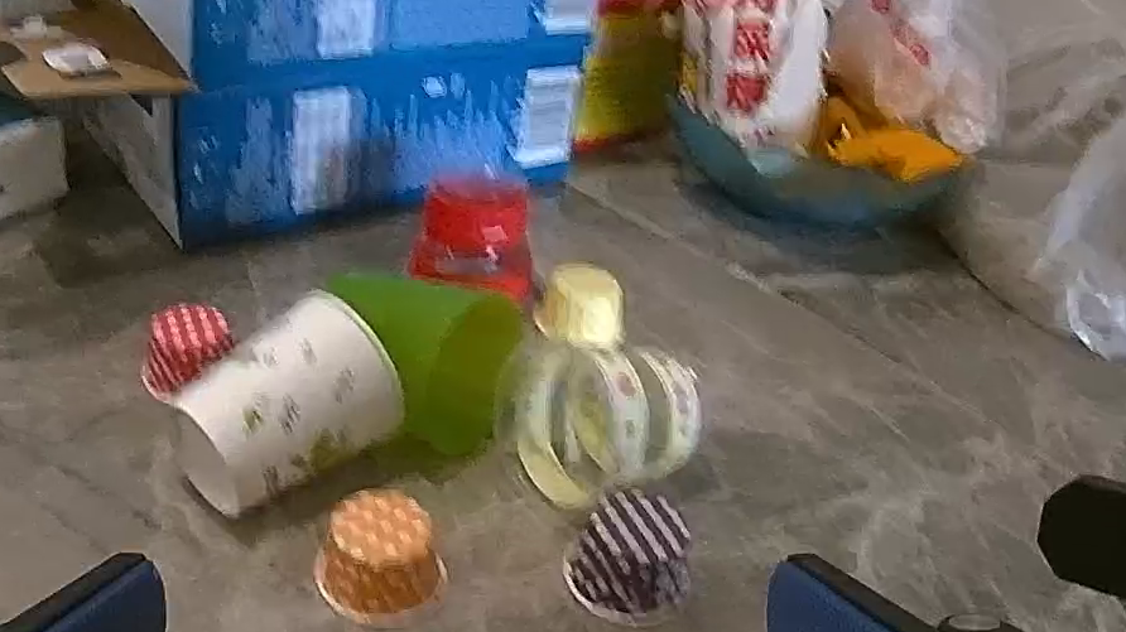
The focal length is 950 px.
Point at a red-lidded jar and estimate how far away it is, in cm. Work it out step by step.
Pixel: (475, 218)
Edges: (423, 216), (528, 243)
Apparent size = √((528 - 423)² + (243 - 216)²) = 108 px
Actual size ≈ 5.8 cm
Distance = focal length · actual size / apparent size = 950 · 5.8 / 108 = 51.0 cm
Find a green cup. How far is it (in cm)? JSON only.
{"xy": [447, 337], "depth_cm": 38.1}
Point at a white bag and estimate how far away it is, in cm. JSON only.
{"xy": [1084, 218], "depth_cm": 55.9}
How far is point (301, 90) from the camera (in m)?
0.533
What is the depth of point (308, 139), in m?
0.555
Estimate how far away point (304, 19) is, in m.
0.507
